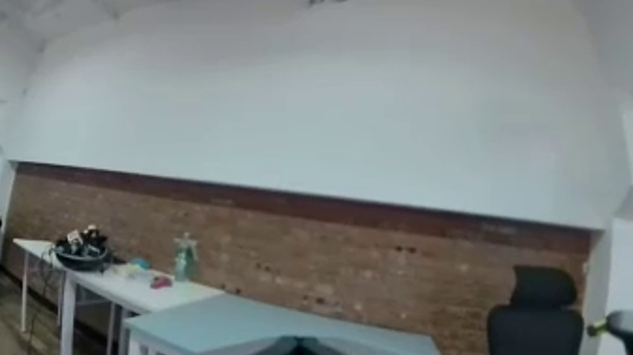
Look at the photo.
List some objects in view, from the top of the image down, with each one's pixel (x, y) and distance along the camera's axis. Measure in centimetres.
1. green bottle: [186, 246], 171.0 cm
2. white desk: [40, 250], 160.6 cm
3. black basket: [96, 262], 146.2 cm

